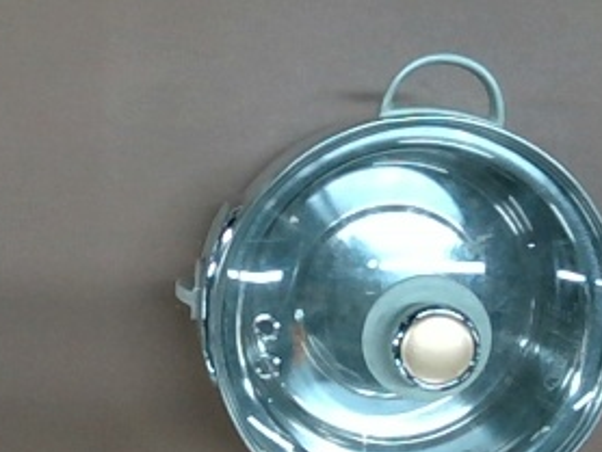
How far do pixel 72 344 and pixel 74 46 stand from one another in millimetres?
210

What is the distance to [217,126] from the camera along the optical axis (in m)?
0.597

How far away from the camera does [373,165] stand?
0.537m

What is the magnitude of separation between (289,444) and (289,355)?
65mm

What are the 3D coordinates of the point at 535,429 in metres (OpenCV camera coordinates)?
(0.147, 0.128, 0.518)

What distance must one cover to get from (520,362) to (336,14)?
0.269 metres

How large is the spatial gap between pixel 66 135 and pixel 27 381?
0.181 meters

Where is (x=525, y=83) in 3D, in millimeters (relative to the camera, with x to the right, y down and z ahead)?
(157, -99, 605)

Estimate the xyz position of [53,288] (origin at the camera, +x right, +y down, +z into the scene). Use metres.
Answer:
(-0.179, 0.046, 0.598)

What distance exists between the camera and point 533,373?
0.542 metres

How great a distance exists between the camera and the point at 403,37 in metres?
0.599

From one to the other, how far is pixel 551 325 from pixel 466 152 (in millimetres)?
132

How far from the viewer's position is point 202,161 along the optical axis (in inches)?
23.54

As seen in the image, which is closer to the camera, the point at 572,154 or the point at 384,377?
the point at 384,377

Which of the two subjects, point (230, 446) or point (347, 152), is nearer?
point (347, 152)

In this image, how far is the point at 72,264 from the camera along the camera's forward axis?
59.8 cm

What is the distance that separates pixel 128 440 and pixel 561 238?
13.25 inches

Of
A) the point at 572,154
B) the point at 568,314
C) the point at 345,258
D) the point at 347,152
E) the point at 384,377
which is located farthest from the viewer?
the point at 572,154

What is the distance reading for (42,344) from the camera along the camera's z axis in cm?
60.0

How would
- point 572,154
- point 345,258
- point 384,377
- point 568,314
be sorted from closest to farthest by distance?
point 384,377, point 568,314, point 345,258, point 572,154

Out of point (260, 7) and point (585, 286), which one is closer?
point (585, 286)

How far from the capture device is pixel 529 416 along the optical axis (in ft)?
1.728

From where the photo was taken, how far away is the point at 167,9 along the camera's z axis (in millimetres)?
591
